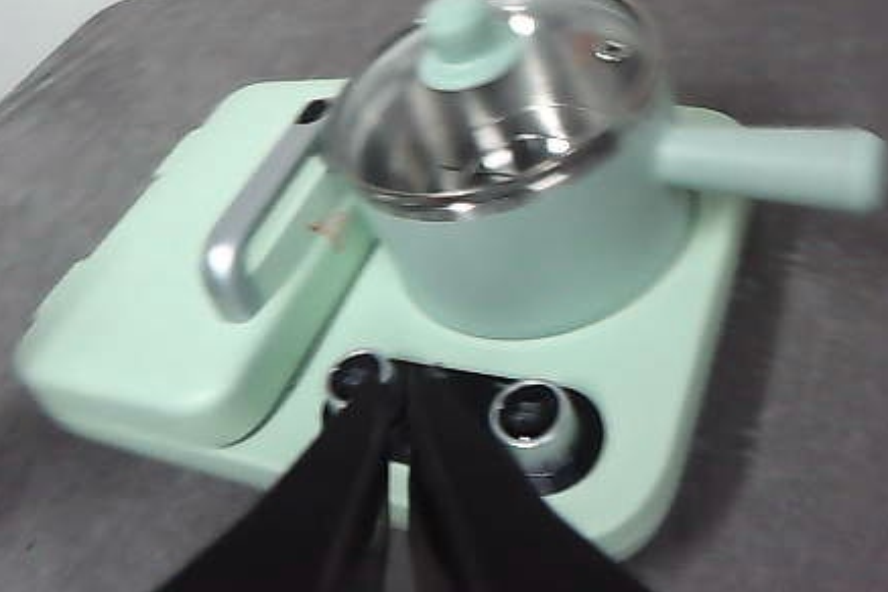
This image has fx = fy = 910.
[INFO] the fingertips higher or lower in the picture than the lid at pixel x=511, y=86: lower
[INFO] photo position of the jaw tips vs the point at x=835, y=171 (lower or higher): lower
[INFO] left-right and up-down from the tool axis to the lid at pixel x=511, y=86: 5.1 centimetres right and 3.2 centimetres down
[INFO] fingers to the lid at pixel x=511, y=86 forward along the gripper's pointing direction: 28.4 centimetres
